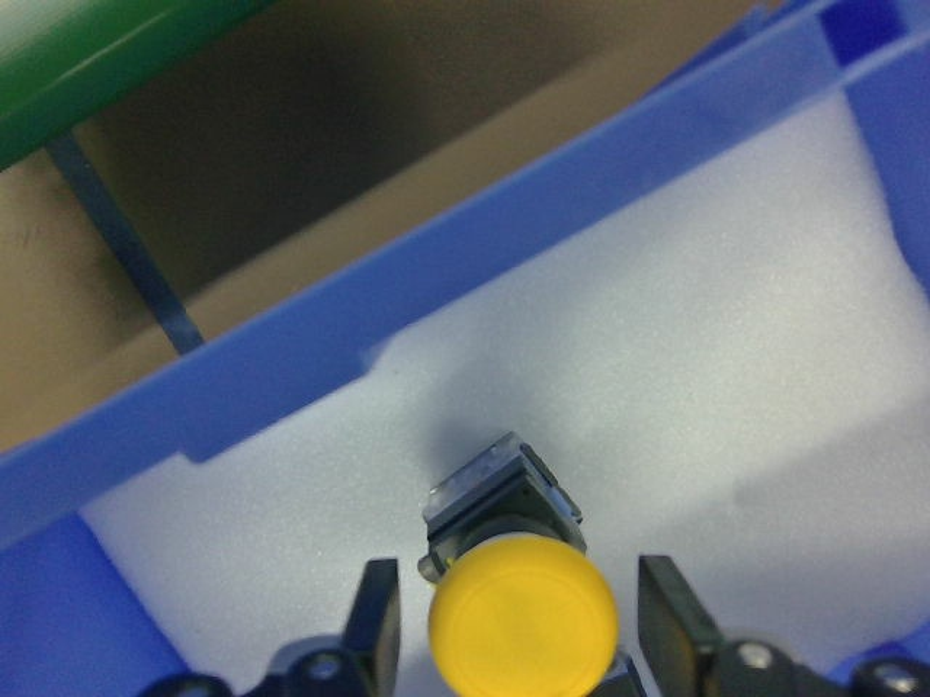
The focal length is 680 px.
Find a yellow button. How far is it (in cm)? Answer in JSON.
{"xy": [525, 623], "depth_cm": 12.5}
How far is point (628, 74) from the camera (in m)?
0.222
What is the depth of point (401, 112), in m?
0.222
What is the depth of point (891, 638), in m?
0.223
